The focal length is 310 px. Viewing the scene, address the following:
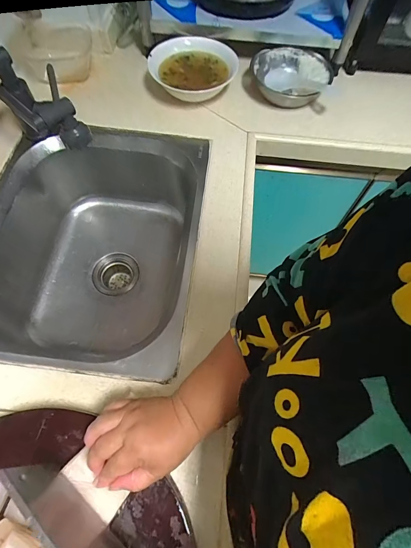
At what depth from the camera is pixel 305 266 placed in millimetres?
312

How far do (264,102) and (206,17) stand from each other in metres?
0.281

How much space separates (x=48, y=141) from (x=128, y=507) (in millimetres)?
671

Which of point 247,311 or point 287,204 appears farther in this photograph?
point 287,204

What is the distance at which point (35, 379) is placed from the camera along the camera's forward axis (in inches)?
17.47

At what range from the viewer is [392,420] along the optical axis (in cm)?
15.5

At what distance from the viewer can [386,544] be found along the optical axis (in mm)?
142

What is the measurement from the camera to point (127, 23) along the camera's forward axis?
0.776 metres

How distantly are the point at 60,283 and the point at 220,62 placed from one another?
2.145ft

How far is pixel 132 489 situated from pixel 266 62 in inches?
34.38

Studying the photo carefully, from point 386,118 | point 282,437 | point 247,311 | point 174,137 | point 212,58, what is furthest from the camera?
point 386,118

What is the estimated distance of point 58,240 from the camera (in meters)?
0.777

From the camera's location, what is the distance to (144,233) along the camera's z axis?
798 millimetres

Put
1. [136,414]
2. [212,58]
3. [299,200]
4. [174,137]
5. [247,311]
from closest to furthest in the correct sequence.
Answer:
[136,414] → [247,311] → [174,137] → [212,58] → [299,200]

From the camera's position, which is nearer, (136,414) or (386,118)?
(136,414)

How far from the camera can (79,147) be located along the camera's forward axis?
20.63 inches

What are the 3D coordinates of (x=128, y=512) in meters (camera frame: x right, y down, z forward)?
(-0.086, 0.265, 0.342)

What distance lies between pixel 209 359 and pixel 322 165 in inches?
22.75

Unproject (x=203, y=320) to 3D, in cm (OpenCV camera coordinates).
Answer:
(-0.3, 7.3, 48.6)

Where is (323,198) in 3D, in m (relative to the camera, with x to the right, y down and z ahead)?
(0.325, -0.209, 0.847)

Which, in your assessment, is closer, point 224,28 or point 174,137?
point 174,137

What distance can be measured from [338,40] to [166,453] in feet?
2.976

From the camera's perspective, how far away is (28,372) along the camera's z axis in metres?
0.447
